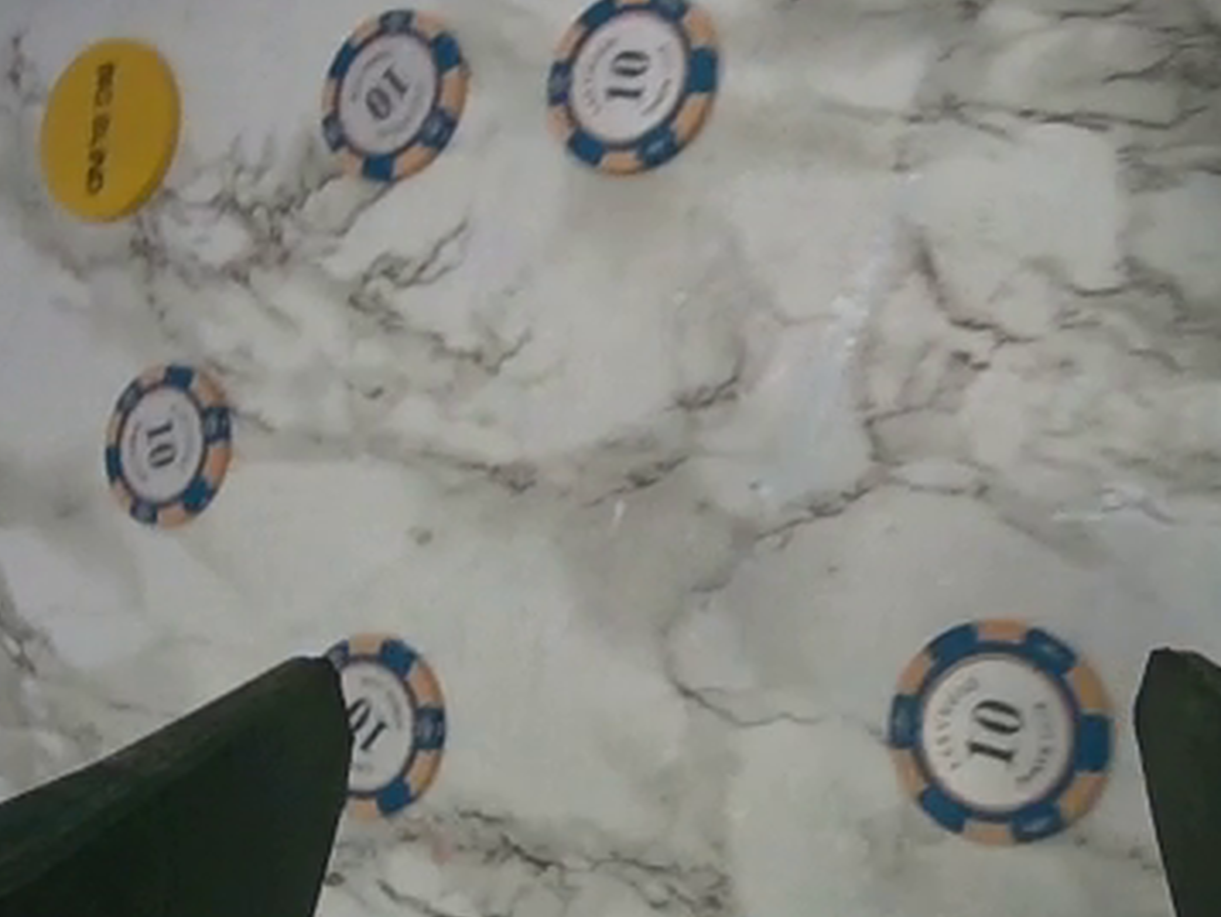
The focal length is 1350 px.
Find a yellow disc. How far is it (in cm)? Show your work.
Pixel: (114, 100)
Edge pixels: (95, 220), (124, 42)
Span in the image = sqrt((124 - 95)**2 + (220 - 42)**2) = 180 px
True span ~ 4.7 cm
Depth = focal length * true span / span in the image = 1350 * 4.7 / 180 = 35.2 cm
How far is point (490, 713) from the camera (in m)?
0.29
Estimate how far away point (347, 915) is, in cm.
29.8
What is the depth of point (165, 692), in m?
0.33
